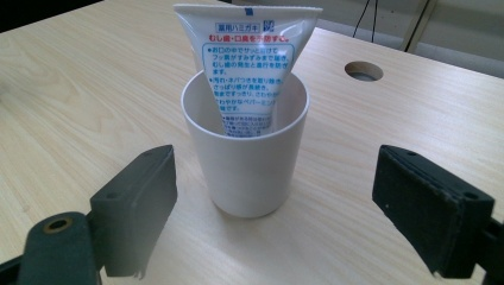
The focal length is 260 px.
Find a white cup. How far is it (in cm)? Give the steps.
Location: (247, 164)
Edges: (194, 143), (298, 146)
Span in the image = √((298 - 194)² + (146 - 143)²) = 104 px
Actual span ≈ 6.2 cm
Depth = focal length · actual span / span in the image = 260 · 6.2 / 104 = 15.5 cm
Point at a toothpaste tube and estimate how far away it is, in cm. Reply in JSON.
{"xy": [249, 39], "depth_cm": 11.5}
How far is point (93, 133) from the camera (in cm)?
27.3
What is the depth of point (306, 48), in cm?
38.9
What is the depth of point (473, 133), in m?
0.262
